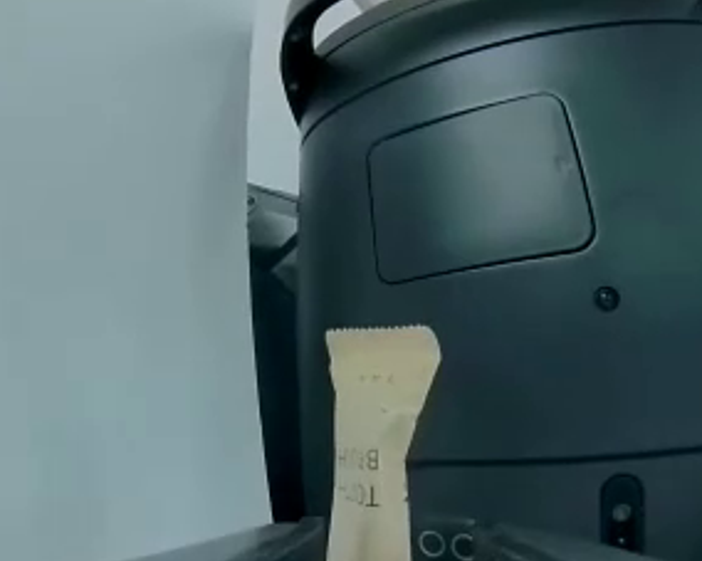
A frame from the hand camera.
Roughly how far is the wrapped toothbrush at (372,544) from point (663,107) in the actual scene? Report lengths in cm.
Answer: 31.2
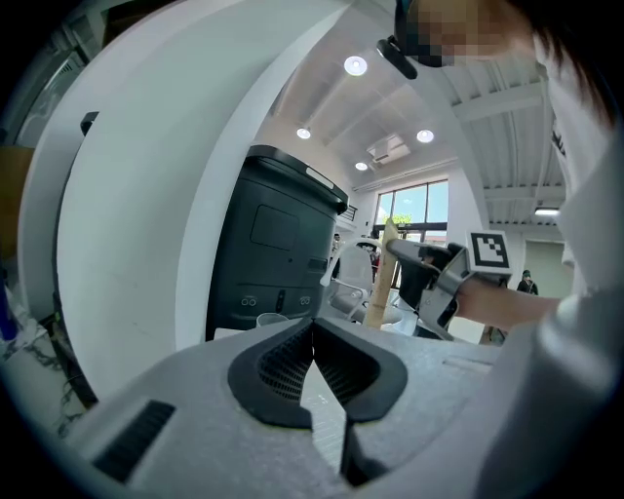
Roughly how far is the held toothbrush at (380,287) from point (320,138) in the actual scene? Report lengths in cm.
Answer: 645.5
